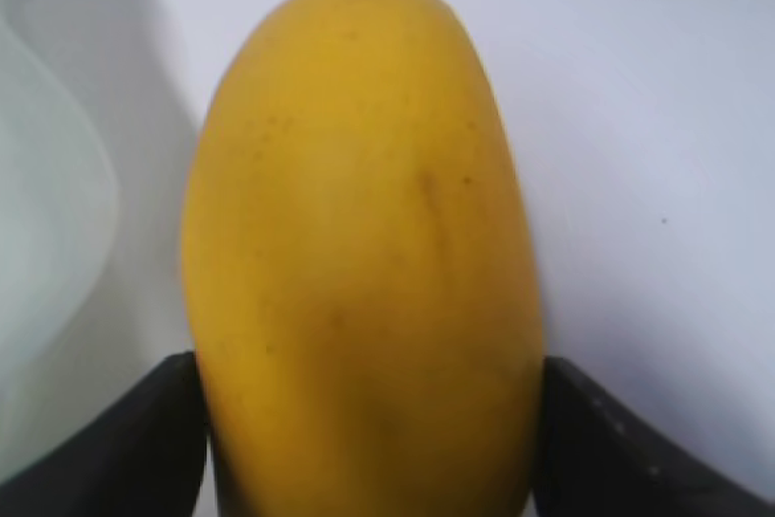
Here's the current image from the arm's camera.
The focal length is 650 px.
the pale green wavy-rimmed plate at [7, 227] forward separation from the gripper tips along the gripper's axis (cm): 5.5
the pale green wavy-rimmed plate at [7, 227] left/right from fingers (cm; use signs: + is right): -9.1
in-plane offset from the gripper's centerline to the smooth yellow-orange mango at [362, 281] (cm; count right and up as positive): (-0.1, 3.7)
